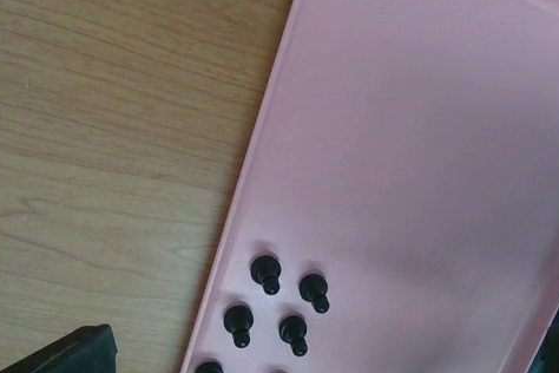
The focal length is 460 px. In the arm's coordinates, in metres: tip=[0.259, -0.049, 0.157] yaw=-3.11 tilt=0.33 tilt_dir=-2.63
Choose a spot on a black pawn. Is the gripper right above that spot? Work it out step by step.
Black pawn: at (313, 286)
Where the gripper would land: (246, 182)
Gap right in the image ≈ 0.033 m
Gap up in the image ≈ -0.061 m
Image right, in the arm's axes = (cos(yaw), sin(yaw)) = (cos(-3.11), sin(-3.11)) = (-1.000, -0.032)
Image up, in the arm's axes = (-sin(yaw), cos(yaw)) = (0.032, -1.000)
Move = gap right · image right + gap up · image up = 0.033 · (-1.000, -0.032) + (-0.061) · (0.032, -1.000) = (-0.035, 0.060) m
Target = tip + move = (0.259, -0.049) + (-0.035, 0.060) = (0.224, 0.011) m
Length of the move = √((-0.035)² + 0.060²) = 0.069 m
Lined up (within 0.02 m)? 0.069 ≥ 0.02, so no
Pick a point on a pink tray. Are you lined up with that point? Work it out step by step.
Pink tray: at (456, 108)
Where the gripper would land: (246, 182)
Gap right in the image ≈ 0.115 m
Gap up in the image ≈ 0.030 m
Image right, in the arm's axes = (cos(yaw), sin(yaw)) = (cos(-3.11), sin(-3.11)) = (-1.000, -0.032)
Image up, in the arm's axes = (-sin(yaw), cos(yaw)) = (0.032, -1.000)
Move = gap right · image right + gap up · image up = 0.115 · (-1.000, -0.032) + 0.030 · (0.032, -1.000) = (-0.114, -0.034) m
Target = tip + move = (0.259, -0.049) + (-0.114, -0.034) = (0.145, -0.083) m
Length of the move = √((-0.114)² + (-0.034)²) = 0.119 m
Lined up (within 0.02 m)? 0.119 ≥ 0.02, so no
